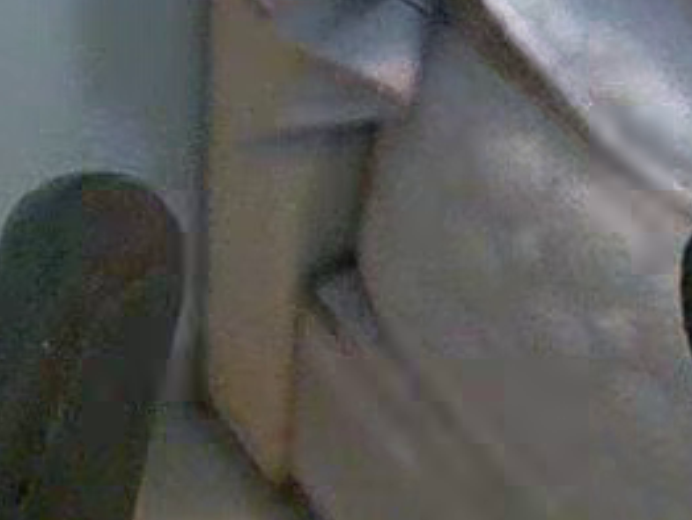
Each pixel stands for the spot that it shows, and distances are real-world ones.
How far is it from the point at (542, 471) over to the point at (550, 25)? A rough figure will do.
about 10 in
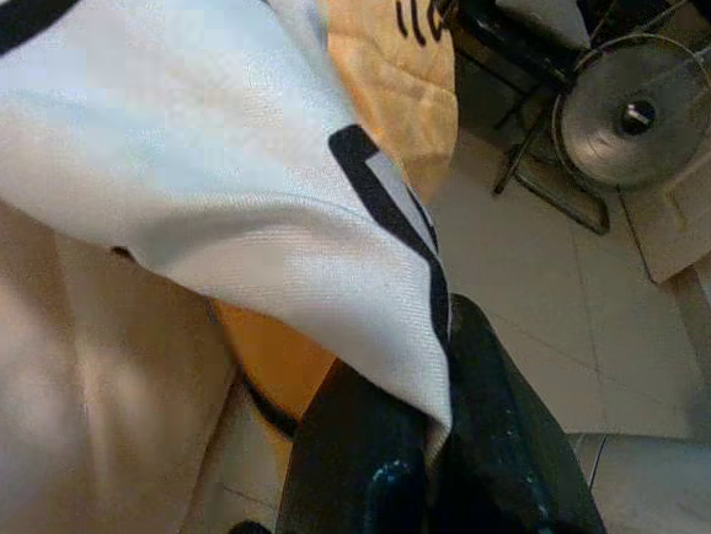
How far is it from the cloth located at (214, 156) over to the point at (362, 313)? A rough figure will do.
about 1 in
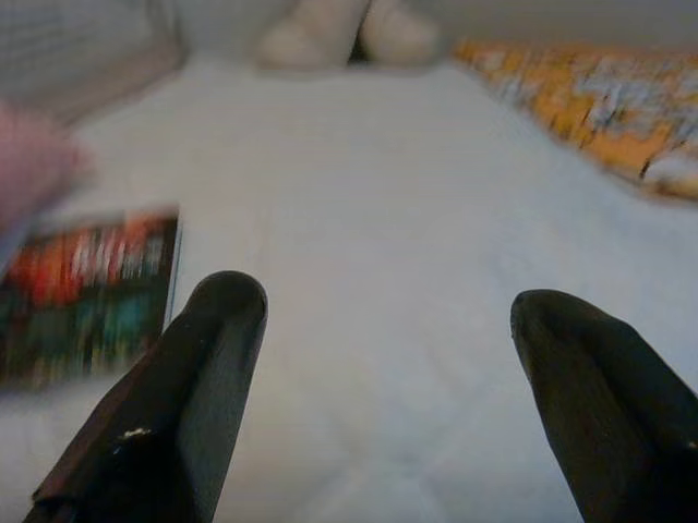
How far is it from the point at (660, 222) over to the book located at (87, 290)? A rough figure will do.
about 22 in
